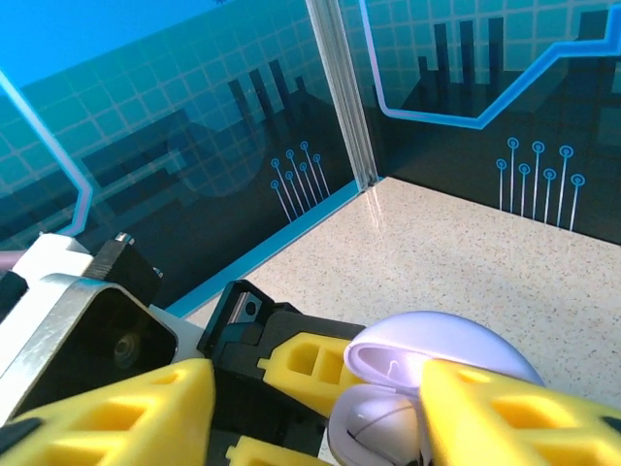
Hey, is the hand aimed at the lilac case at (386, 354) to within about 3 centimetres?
Yes.
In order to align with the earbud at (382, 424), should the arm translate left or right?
Right.
